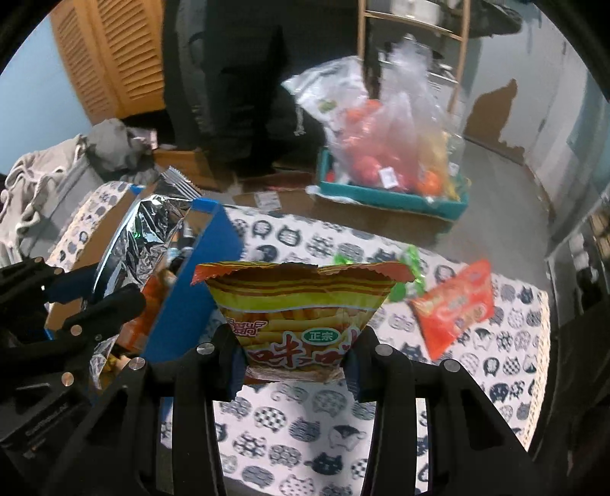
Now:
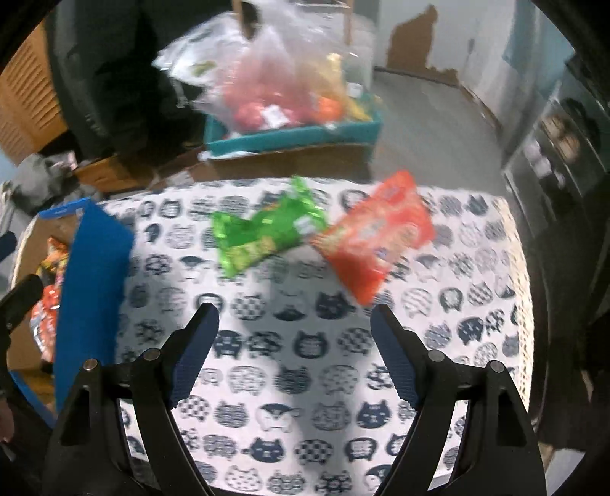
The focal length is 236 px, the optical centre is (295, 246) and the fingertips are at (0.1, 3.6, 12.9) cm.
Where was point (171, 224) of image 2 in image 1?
[288, 251]
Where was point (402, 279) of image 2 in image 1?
[463, 344]
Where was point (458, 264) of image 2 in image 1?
[502, 340]
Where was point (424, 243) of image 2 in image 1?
[484, 319]
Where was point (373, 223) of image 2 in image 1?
[459, 298]
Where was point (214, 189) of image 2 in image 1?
[334, 231]
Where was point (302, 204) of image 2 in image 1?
[412, 270]
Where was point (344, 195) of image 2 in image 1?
[438, 269]
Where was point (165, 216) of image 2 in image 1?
[283, 242]
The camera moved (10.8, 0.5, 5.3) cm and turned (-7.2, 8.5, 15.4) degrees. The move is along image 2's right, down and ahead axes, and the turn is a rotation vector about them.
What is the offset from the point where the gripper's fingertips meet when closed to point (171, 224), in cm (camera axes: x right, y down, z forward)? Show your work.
Same point in image 1: (288, 251)
Lens distortion: too large to triangulate
Depth ≈ 29.9 cm
Right of the camera ≈ -17.6 cm
Down from the camera ≈ -3.2 cm
From the fingertips = (right, down, depth) - fingertips = (-17.6, -3.2, 29.9) - (0.1, 3.6, 12.9) = (-17.7, -6.8, 17.0) cm
Would closing now pinch that exact spot? no
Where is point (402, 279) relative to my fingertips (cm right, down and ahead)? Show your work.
Same point in image 1: (463, 344)
Lens distortion: too large to triangulate
Depth ≈ 26.9 cm
Right of the camera ≈ 13.3 cm
Down from the camera ≈ 4.1 cm
From the fingertips = (right, down, depth) - fingertips = (13.3, 4.1, 26.9) - (0.1, 3.6, 12.9) = (13.2, 0.5, 14.0) cm
Would closing now pinch that exact spot? no
